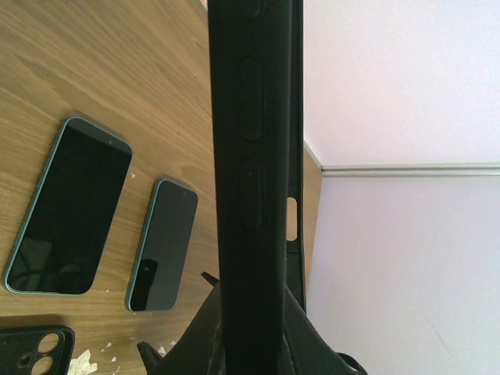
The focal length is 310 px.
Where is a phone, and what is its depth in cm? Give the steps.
Location: (59, 242)
Opposite edges: (42, 292), (103, 129)
Span in pixels = √((103 - 42)² + (292 - 129)²) = 174 px
Actual span ≈ 14.6 cm
Distance from the camera = focal length × actual span / span in pixels = 310 × 14.6 / 174 = 26.0 cm
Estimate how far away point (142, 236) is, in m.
0.329
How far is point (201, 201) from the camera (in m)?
0.421
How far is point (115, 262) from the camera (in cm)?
30.4
